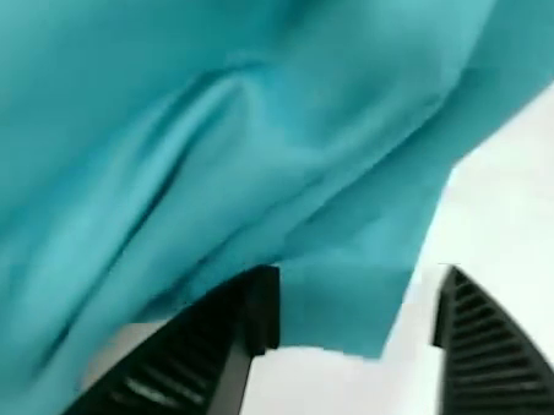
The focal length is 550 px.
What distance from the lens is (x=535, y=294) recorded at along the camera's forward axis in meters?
0.15

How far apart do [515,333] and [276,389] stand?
0.267ft

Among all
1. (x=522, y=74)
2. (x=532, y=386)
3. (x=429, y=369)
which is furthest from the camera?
(x=429, y=369)

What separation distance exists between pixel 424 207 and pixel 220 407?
2.70 inches

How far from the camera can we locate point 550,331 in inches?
6.29

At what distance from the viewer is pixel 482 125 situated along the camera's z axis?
0.13 meters

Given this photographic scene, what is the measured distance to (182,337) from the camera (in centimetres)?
10.6

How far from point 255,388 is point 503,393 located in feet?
0.29

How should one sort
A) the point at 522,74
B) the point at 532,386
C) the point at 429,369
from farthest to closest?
the point at 429,369 > the point at 522,74 > the point at 532,386

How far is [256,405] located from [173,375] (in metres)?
0.08

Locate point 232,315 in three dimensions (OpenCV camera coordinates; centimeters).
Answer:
(-0.9, 2.2, 11.4)

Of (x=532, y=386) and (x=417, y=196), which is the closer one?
(x=532, y=386)

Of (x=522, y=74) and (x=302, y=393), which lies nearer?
(x=522, y=74)

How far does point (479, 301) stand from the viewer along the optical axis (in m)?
0.11

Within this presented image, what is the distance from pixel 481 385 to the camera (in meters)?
0.09

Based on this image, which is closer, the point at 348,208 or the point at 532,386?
the point at 532,386

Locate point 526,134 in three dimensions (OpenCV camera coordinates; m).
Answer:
(0.058, -0.017, 0.127)

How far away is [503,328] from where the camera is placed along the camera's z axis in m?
0.10

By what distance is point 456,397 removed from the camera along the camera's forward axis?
88mm

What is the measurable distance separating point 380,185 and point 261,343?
0.151ft

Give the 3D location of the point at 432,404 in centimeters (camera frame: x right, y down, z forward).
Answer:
(4.8, 6.1, 17.0)

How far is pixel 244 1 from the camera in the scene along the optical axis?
4.30 inches

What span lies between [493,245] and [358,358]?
49 mm
